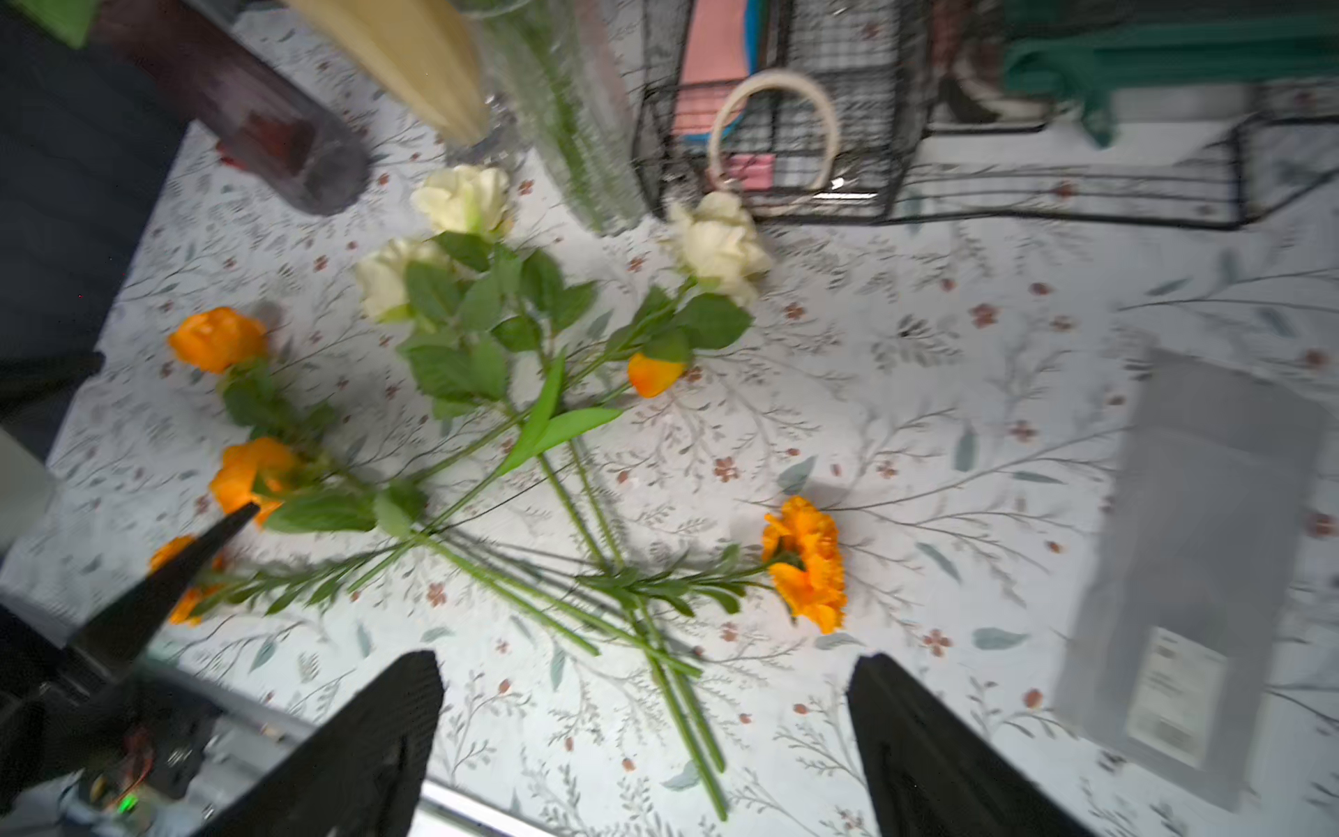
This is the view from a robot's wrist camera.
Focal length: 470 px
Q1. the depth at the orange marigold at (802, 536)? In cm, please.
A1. It's roughly 29.6 centimeters from the lens.

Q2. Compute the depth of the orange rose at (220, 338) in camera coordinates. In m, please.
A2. That's 0.444 meters.

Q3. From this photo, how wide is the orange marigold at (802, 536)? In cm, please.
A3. Just about 4.2 centimeters.

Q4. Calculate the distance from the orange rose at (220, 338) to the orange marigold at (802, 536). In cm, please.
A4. Approximately 54.1 centimeters.

